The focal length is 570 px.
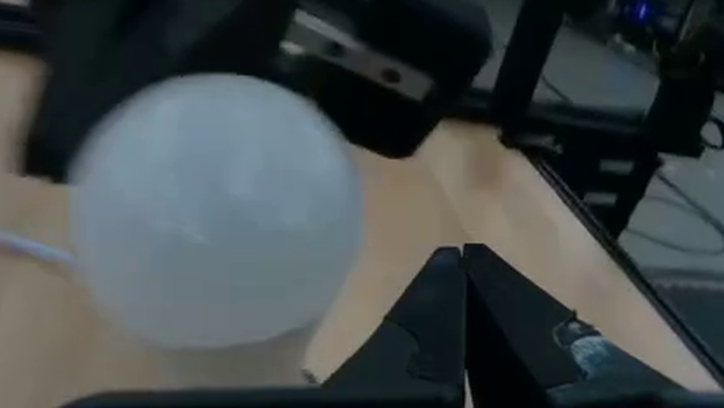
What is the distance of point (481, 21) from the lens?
0.172m

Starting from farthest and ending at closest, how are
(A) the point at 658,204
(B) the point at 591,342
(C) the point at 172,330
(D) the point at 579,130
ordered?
(A) the point at 658,204
(D) the point at 579,130
(C) the point at 172,330
(B) the point at 591,342

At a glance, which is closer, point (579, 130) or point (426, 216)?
point (426, 216)

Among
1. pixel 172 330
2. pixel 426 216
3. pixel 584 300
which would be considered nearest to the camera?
pixel 172 330

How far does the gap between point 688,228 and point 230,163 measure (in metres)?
2.613

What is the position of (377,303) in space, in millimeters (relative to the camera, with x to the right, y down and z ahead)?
(10, 55, 321)

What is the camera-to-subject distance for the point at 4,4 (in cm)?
52.9

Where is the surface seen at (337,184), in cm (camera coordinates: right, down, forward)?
(-0.5, -0.4, 11.9)

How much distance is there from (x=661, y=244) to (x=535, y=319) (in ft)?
7.766

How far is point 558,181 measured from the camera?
519 millimetres

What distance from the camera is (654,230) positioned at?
221.7 centimetres

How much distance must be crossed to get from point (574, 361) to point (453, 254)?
0.131 feet

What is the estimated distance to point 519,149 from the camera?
56.8 cm

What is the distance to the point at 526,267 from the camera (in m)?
0.385

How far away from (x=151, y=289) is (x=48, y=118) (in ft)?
0.131

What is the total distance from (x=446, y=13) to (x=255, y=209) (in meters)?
0.095

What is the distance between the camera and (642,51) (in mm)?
4835

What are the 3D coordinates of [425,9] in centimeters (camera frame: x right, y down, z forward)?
(1.9, -5.9, 16.7)

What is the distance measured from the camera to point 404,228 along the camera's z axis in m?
0.393

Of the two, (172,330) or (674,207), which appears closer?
(172,330)

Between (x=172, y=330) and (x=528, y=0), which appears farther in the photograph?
(x=528, y=0)

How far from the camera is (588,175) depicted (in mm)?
645

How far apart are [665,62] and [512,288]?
0.690 meters
